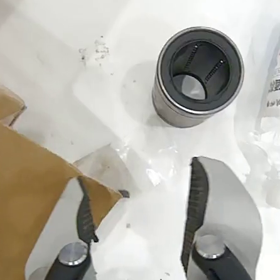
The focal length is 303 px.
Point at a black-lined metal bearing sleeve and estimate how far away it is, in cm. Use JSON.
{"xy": [197, 74], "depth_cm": 23.1}
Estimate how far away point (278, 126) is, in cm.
21.3
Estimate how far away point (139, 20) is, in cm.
24.3
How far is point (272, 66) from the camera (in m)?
0.226
